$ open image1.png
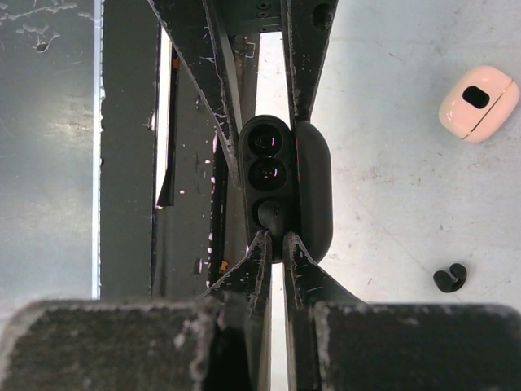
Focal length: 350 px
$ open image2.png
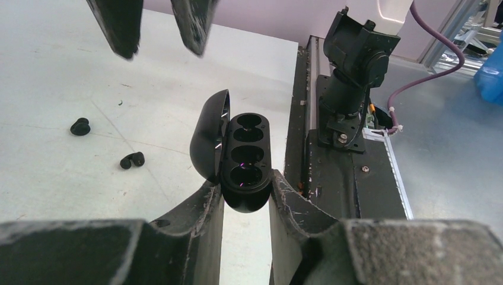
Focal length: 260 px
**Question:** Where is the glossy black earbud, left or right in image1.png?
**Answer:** right

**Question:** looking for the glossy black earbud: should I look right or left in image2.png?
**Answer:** left

